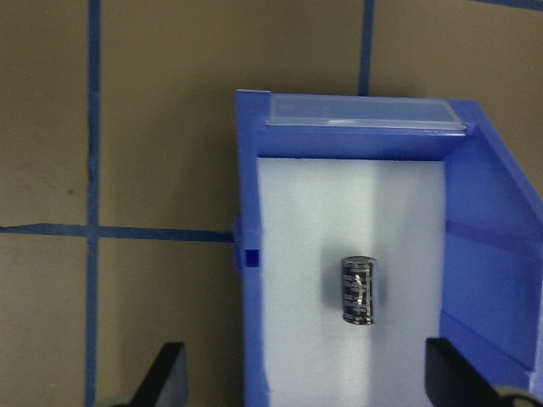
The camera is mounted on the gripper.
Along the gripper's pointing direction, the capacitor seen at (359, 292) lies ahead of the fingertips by 164 mm.
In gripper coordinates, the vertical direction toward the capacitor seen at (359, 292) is down.
